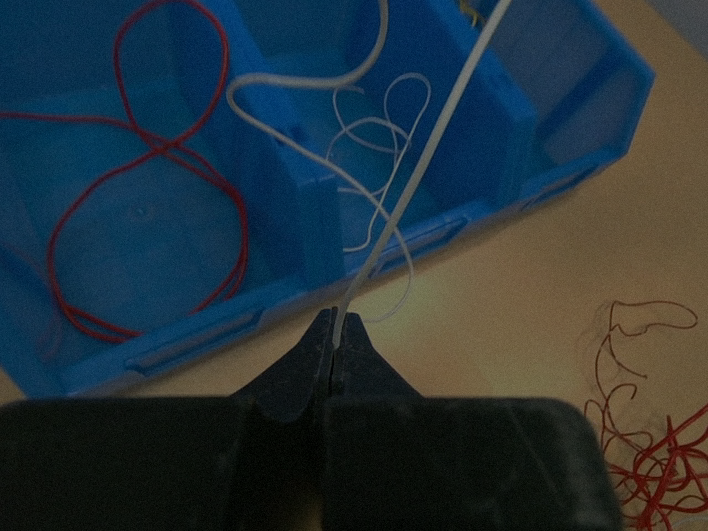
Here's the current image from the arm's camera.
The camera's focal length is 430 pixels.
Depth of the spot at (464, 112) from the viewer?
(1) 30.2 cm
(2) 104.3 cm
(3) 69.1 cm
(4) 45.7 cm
1
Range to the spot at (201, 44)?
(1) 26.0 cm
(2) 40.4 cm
1
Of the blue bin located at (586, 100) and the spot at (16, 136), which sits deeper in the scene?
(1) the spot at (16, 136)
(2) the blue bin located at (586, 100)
2
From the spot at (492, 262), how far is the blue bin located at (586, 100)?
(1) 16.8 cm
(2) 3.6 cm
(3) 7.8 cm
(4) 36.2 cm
1
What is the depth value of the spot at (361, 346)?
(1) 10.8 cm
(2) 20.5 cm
1
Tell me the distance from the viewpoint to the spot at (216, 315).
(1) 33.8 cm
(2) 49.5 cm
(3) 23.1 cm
3
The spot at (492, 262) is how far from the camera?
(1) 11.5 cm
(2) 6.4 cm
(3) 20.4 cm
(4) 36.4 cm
4
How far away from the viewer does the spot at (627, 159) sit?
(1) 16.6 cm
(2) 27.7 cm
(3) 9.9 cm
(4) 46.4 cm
4
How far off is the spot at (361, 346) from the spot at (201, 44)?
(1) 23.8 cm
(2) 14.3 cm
1
